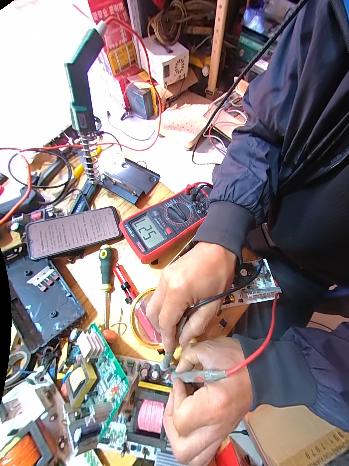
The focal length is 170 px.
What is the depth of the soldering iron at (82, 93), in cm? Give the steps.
Opposite edges: (99, 23), (91, 183)
Actual size parallel to the image plane ≈ 26.7 cm
Size in pixels = √((99 - 91)² + (183 - 23)²) = 160 px
Distance = focal length × actual size / size in pixels = 170 × 26.7 / 160 = 28.4 cm
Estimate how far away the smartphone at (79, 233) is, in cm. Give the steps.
Opposite edges: (26, 242), (119, 223)
Actual size parallel to the image plane ≈ 18.8 cm
Size in pixels = √((119 - 26)² + (242 - 223)²) = 95 px
Distance = focal length × actual size / size in pixels = 170 × 18.8 / 95 = 33.6 cm
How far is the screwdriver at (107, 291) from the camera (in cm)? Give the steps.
Opposite edges: (106, 244), (106, 329)
Actual size parallel to the image plane ≈ 15.7 cm
Size in pixels = 329 - 244 = 85 px
Distance = focal length × actual size / size in pixels = 170 × 15.7 / 85 = 31.4 cm
